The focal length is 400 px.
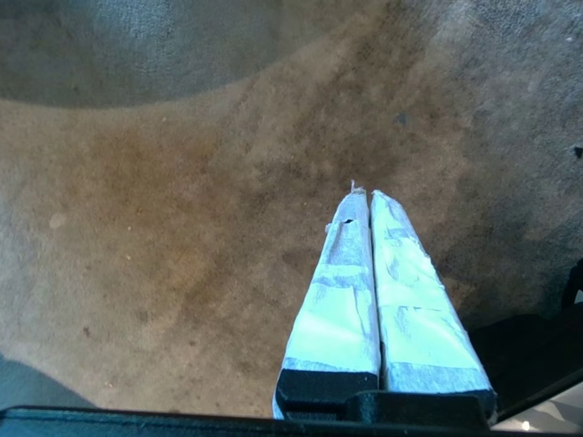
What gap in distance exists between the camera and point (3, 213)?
0.608 m

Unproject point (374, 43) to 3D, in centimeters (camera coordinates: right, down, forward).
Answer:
(10.3, -21.6, 47.9)

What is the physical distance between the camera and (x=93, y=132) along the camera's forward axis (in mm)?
556

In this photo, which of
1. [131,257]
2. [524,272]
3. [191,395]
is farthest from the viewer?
[191,395]

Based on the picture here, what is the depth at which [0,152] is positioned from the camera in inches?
22.96

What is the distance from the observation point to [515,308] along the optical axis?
54.1 cm

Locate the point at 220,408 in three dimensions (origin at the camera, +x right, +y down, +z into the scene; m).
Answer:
(-0.115, 0.316, 0.656)

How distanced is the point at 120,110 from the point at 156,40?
4.01 inches

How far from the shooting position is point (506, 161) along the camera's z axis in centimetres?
49.0

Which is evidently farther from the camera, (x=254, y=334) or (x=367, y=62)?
(x=254, y=334)

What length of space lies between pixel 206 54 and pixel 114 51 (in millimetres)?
119

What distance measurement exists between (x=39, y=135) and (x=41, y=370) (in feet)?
1.275

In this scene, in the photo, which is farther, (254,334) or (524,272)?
(254,334)

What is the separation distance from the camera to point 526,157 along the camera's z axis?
486 millimetres

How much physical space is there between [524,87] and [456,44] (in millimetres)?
102

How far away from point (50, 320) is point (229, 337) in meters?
0.284

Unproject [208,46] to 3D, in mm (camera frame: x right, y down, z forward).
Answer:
(-102, -216, 507)

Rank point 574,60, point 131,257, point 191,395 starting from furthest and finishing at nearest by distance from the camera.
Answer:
point 191,395 → point 131,257 → point 574,60

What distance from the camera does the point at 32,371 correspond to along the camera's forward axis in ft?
2.249

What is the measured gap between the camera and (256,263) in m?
0.576

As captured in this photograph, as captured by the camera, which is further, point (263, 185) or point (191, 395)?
point (191, 395)

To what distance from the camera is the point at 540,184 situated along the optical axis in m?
0.492

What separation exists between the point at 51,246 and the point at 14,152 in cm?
13.8
